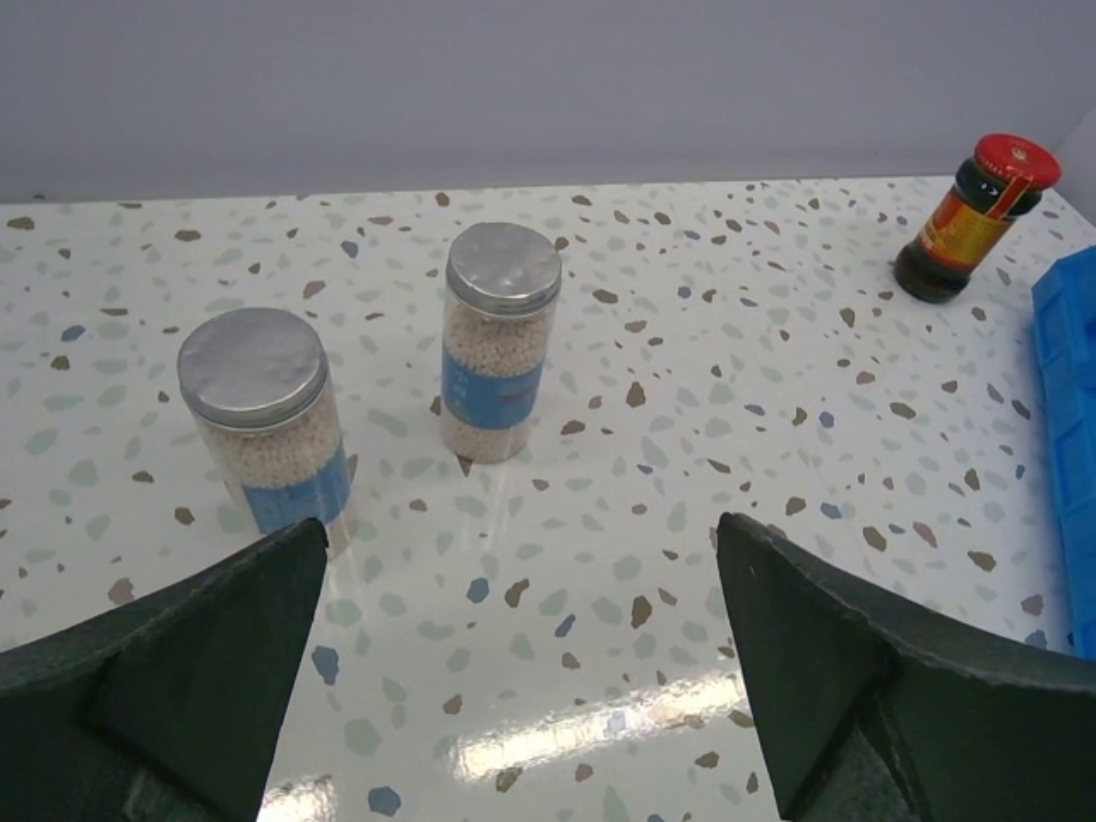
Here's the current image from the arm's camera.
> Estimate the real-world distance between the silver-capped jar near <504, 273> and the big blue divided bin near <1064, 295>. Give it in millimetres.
That's roughly 514 millimetres.
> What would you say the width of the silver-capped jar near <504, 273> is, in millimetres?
My estimate is 55 millimetres.
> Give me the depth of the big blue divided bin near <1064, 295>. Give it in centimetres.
That's 56.1 centimetres.
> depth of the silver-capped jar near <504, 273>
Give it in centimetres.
32.7 centimetres from the camera.
